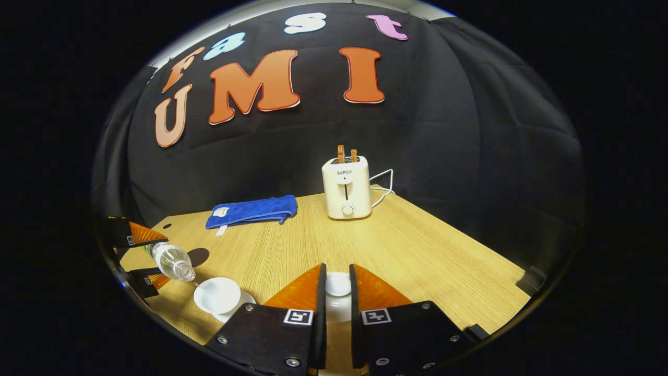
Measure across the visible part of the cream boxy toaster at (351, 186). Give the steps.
Physical span ~ 12.3 cm
Edge pixels: (324, 190), (369, 185)
Span in pixels = sqrt((369 - 324)**2 + (190 - 185)**2) = 45 px
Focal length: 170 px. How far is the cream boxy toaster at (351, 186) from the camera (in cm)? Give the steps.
Distance = focal length * physical span / span in pixels = 170 * 12.3 / 45 = 46.5 cm
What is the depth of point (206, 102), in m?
0.446
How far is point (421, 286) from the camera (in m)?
0.190
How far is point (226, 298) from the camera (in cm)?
13.3
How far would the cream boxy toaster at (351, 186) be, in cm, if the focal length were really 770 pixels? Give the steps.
Distance = focal length * physical span / span in pixels = 770 * 12.3 / 45 = 210.5 cm
